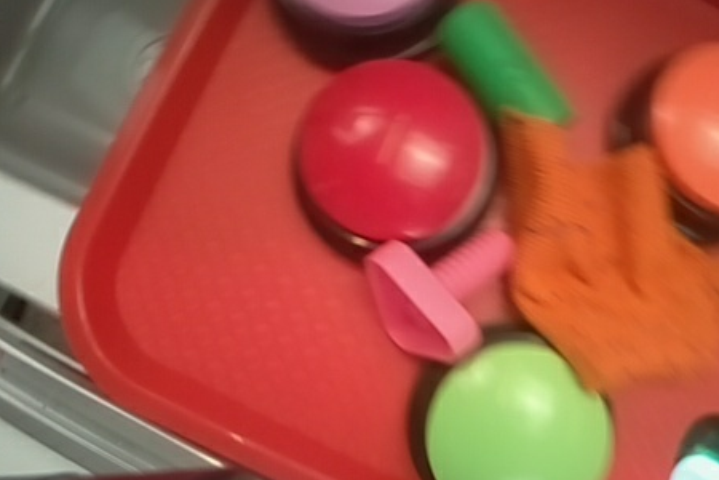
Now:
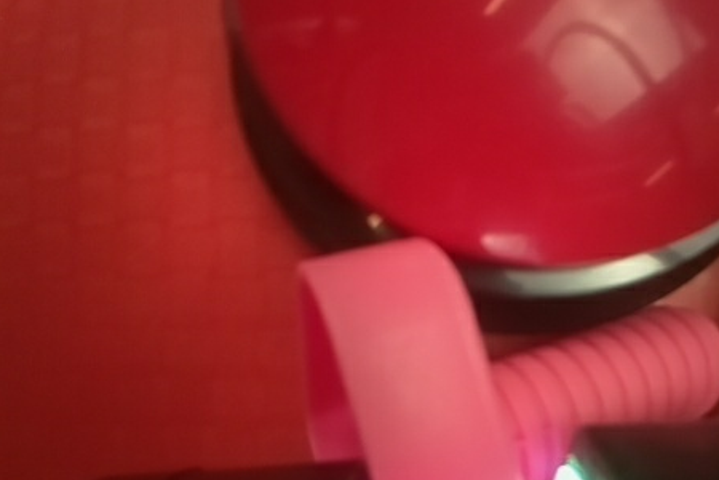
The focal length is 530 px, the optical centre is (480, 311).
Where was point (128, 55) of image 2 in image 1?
[253, 217]
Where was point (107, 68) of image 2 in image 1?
[247, 225]
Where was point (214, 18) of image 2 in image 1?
[281, 192]
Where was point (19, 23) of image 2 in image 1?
[199, 218]
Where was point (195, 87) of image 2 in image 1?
[285, 221]
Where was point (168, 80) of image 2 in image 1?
[273, 222]
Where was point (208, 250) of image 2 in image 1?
[312, 278]
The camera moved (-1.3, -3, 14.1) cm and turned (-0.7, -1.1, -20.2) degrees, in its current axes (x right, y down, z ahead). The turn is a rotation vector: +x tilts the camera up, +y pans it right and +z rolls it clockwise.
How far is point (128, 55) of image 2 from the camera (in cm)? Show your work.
In image 1: (253, 217)
Lens distortion: too large to triangulate
Depth by eye ≈ 8.4 cm
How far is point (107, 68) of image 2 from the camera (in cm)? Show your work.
In image 1: (247, 225)
Lens distortion: too large to triangulate
Depth by eye ≈ 8.4 cm
